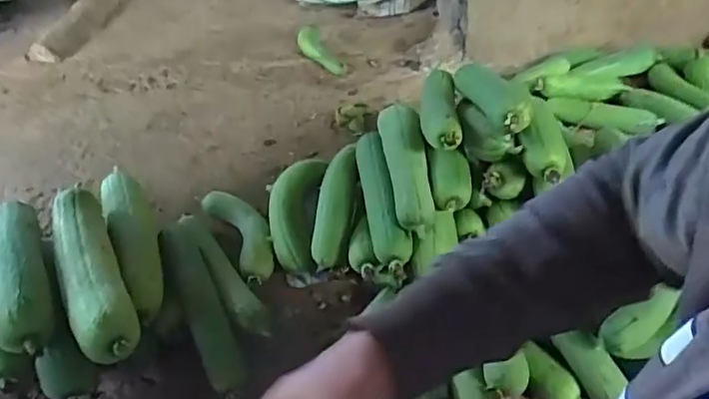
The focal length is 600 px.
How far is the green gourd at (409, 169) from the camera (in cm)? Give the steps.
Edges: (393, 104), (422, 235)
Actual span ≈ 18.6 cm
Span in the image = √((422 − 393)² + (235 − 104)²) = 134 px
Depth = focal length × actual span / span in the image = 600 × 18.6 / 134 = 83.3 cm
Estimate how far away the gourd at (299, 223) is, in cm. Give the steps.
Edges: (306, 159), (293, 273)
Actual span ≈ 18.2 cm
Span in the image = √((306 − 293)² + (273 − 159)²) = 115 px
Depth = focal length × actual span / span in the image = 600 × 18.2 / 115 = 95.0 cm
